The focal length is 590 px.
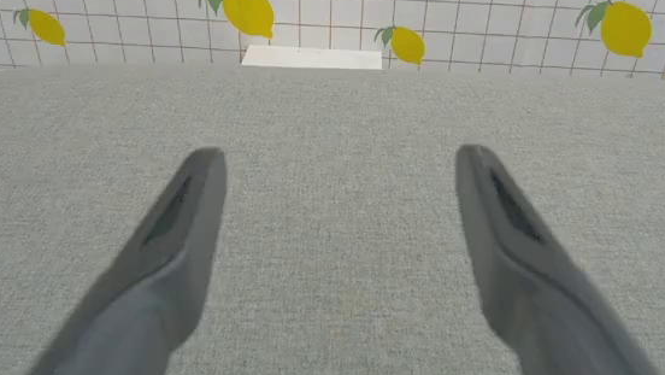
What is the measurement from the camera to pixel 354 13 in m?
0.905

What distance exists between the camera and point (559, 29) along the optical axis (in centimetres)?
90.4

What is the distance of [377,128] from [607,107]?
0.156 m

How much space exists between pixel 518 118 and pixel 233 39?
66.2 cm

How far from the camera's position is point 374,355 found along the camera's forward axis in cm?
23.0

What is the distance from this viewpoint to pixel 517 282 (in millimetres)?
92

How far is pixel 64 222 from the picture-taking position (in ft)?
0.953

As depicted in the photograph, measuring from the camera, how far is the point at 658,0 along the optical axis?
0.868 meters

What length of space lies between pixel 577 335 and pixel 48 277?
0.790ft

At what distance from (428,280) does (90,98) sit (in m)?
0.266

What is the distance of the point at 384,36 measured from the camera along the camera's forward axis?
92.6 cm

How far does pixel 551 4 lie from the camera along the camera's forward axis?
88.0 centimetres

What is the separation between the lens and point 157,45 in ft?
3.122

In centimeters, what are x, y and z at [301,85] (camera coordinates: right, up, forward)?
(-2.2, 7.2, 40.6)

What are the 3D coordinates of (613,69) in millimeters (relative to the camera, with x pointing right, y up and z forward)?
(446, 190, 940)

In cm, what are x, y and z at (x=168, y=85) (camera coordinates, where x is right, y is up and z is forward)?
(-11.7, 7.3, 41.0)
